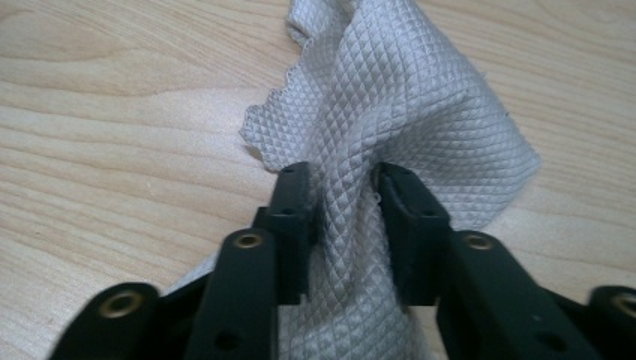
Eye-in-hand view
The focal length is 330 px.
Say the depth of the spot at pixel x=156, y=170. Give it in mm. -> The camera is separated from the spot at pixel x=156, y=170 by 119mm.
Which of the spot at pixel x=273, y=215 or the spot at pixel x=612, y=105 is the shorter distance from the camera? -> Weighing the spot at pixel x=273, y=215 against the spot at pixel x=612, y=105 for camera distance, the nearer is the spot at pixel x=273, y=215.
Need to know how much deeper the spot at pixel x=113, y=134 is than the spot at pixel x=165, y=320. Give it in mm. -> The extra depth of the spot at pixel x=113, y=134 over the spot at pixel x=165, y=320 is 63mm.
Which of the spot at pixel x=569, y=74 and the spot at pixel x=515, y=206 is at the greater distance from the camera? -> Comparing the spot at pixel x=569, y=74 with the spot at pixel x=515, y=206, the object at greater depth is the spot at pixel x=569, y=74.
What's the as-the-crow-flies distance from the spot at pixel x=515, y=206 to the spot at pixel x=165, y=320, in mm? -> The distance of the spot at pixel x=515, y=206 from the spot at pixel x=165, y=320 is about 115mm.
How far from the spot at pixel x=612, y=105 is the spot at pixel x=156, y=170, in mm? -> The distance separating the spot at pixel x=156, y=170 and the spot at pixel x=612, y=105 is roughly 184mm.
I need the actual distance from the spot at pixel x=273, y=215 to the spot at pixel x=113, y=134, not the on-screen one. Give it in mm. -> A string stretched from the spot at pixel x=273, y=215 to the spot at pixel x=113, y=134 would measure 89mm.
